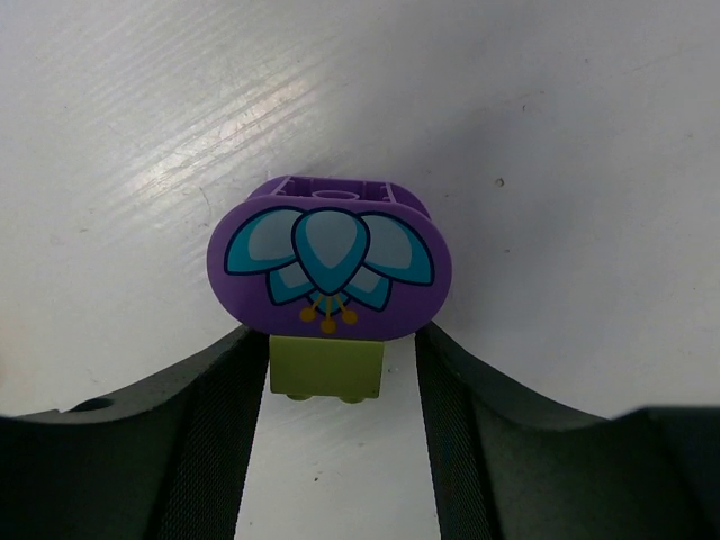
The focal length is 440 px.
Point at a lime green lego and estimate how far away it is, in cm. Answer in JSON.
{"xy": [326, 369], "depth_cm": 11.9}
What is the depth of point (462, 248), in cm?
14.3
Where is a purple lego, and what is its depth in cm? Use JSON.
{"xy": [330, 258], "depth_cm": 10.6}
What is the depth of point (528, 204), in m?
0.138
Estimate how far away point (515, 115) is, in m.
0.128
